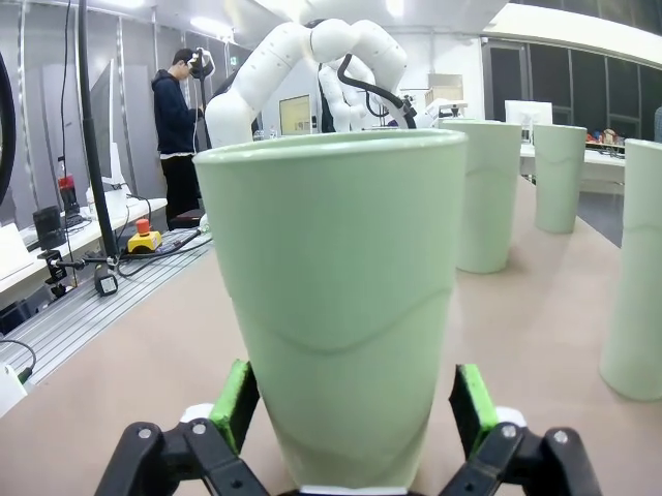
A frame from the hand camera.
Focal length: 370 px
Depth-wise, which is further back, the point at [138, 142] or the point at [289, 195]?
The point at [138, 142].
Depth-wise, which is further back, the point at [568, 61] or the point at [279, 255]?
The point at [568, 61].
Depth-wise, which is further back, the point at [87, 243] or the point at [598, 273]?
The point at [87, 243].
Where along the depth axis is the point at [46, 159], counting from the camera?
2752 millimeters.
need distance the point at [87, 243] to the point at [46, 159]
3003 millimeters.
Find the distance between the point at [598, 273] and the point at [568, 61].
5689 millimeters.
